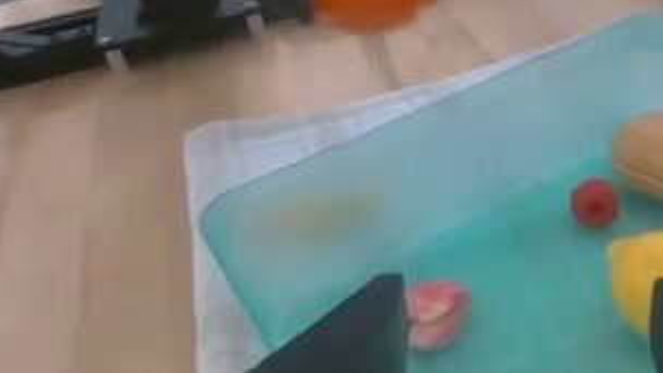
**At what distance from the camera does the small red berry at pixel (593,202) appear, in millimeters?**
321

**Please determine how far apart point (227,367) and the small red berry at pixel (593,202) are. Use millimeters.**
180

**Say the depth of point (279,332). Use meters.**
0.326

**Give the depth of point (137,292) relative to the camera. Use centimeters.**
37.4

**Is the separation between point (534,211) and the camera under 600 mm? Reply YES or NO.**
YES.

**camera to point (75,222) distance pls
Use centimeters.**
43.2

